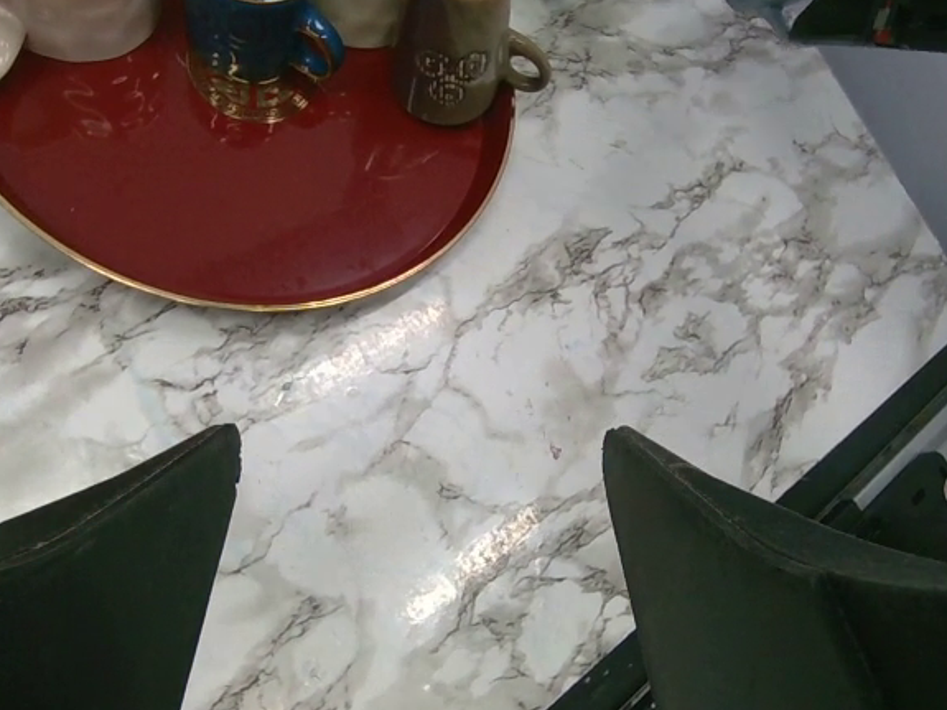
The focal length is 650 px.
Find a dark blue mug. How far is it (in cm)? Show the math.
Position in the image: (254, 25)
Edge pixels: (188, 39), (340, 39)
Size in pixels = 340 − 188 = 152 px
Physical size ≈ 8.0 cm
Distance = focal length × physical size / size in pixels = 650 × 8.0 / 152 = 34.2 cm
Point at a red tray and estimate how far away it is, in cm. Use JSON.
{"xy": [200, 206], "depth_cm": 33.2}
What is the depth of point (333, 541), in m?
0.32
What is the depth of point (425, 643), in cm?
32.3
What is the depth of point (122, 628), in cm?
9.7
